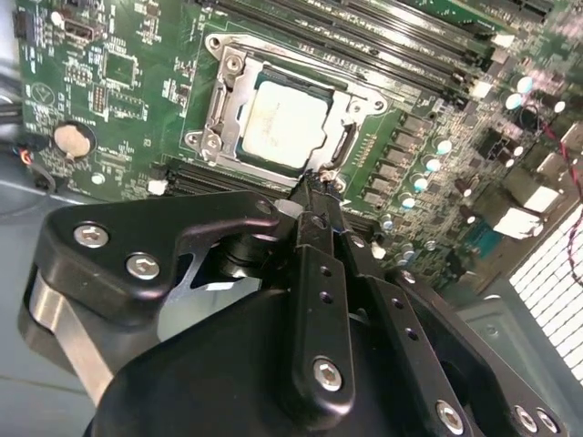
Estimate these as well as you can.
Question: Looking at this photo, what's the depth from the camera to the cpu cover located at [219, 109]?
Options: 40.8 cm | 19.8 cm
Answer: 19.8 cm

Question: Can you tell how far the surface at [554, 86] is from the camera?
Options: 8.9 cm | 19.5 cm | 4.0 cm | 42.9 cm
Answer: 19.5 cm

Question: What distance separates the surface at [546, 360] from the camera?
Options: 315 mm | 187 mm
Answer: 187 mm

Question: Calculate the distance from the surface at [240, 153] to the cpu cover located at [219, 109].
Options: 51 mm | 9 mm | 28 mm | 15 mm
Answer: 28 mm

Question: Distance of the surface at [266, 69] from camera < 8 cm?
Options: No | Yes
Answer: No

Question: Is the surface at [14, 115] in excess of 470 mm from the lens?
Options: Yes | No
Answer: No

